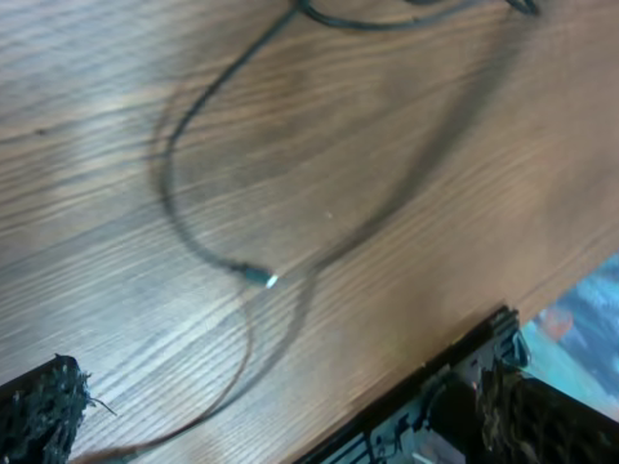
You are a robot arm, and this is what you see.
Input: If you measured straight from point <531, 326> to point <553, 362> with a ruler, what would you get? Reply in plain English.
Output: About 10cm, straight-line.
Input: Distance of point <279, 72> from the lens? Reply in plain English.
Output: 30cm, roughly.
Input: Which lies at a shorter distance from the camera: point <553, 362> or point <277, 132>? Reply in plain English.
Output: Closer: point <277, 132>
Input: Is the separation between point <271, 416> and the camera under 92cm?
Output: yes
